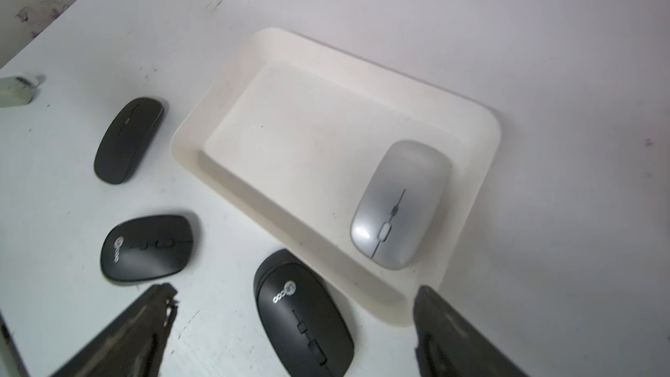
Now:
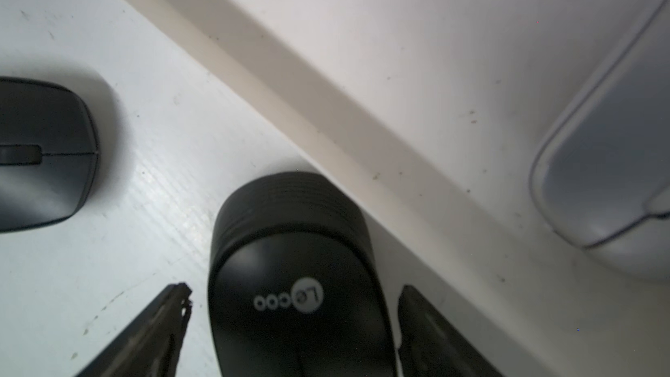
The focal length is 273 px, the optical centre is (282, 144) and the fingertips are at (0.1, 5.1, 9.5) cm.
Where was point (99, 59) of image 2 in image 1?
[194, 205]
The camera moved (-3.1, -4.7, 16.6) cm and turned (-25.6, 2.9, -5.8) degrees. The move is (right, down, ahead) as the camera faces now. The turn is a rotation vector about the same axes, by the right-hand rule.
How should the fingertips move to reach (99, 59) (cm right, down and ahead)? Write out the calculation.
Same point in image 1: (194, 205)
Lens distortion: small
Corrected for the turn = (194, 205) rotated by (25.6, -2.9, 5.8) degrees = (178, 71)
Disparity in x = 178 − 99 = 79 px
Pixels from centre = 178 − 282 = -104 px
Depth = (focal length × move right − pixels from centre × move ahead) ÷ disparity = (273 × (-3.1) − (-104) × 16.6) ÷ 79 = (-846.3 − (-1726.4)) ÷ 79 = 880.1 ÷ 79 = 11.1 cm
Right of the camera ≈ -7.4 cm
Down from the camera ≈ -3.3 cm
Offset = (right, down, depth) − fingertips = (-7.4, -3.3, 11.1) − (0.1, 5.1, 9.5) = (-7.5, -8.4, 1.6) cm
Is that point where the fingertips would close? no
